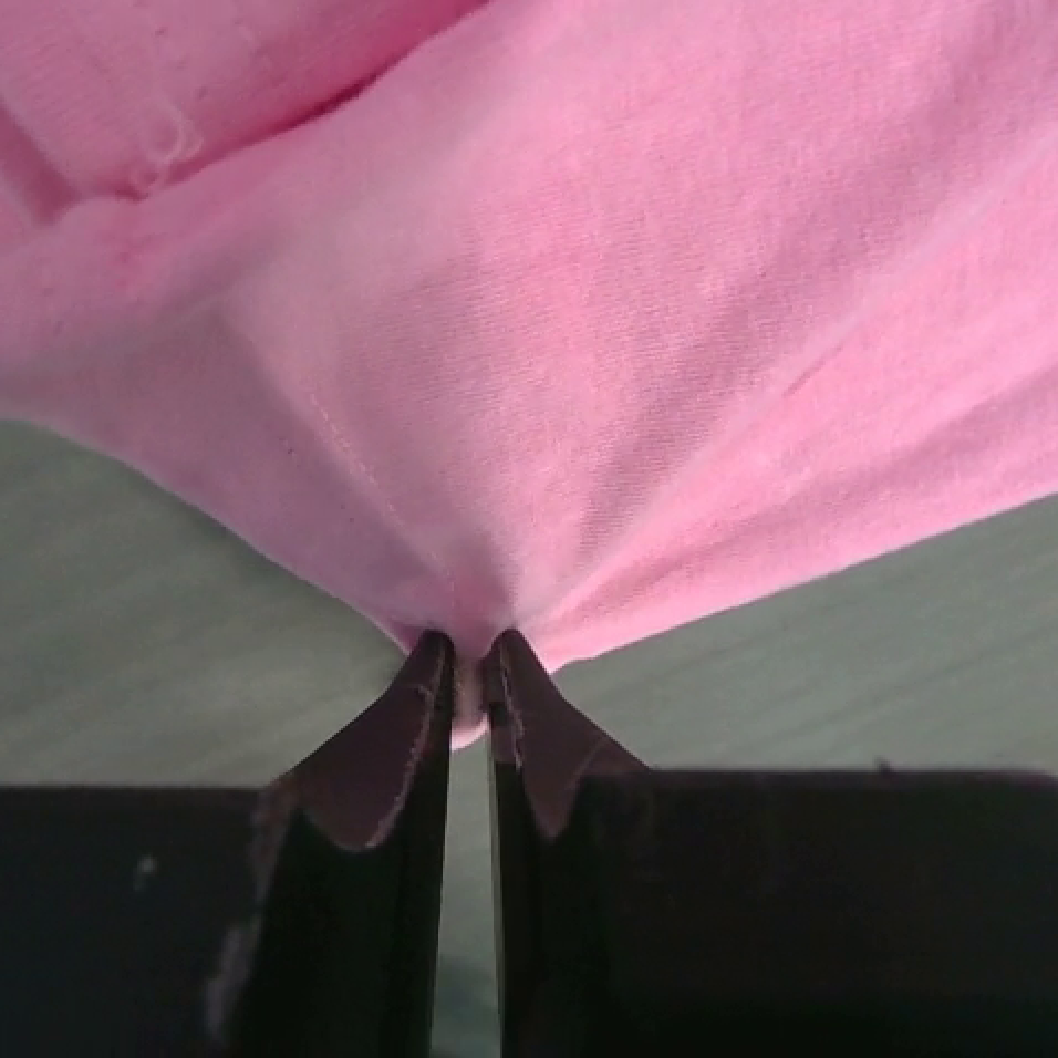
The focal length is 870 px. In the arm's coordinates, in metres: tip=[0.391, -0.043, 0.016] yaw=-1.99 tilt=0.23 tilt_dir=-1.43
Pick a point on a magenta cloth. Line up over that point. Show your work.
Magenta cloth: pixel (583, 322)
Going straight down, the gripper lands at: (470, 623)
Gap right in the picture ≈ 0.016 m
Gap up in the picture ≈ 0.057 m
Picture right, in the arm's axes = (cos(yaw), sin(yaw)) = (cos(-1.99), sin(-1.99)) = (-0.407, -0.913)
Picture up, in the arm's axes = (-sin(yaw), cos(yaw)) = (0.913, -0.407)
Move = gap right * picture right + gap up * picture up = 0.016 * (-0.407, -0.913) + 0.057 * (0.913, -0.407) = (0.046, -0.038) m
New position = tip + move = (0.391, -0.043) + (0.046, -0.038) = (0.437, -0.081) m
Length of the move = sqrt(0.046^2 + (-0.038)^2) = 0.060 m
Lined up before moving (within 0.02 m)? 0.060 >= 0.02, so no
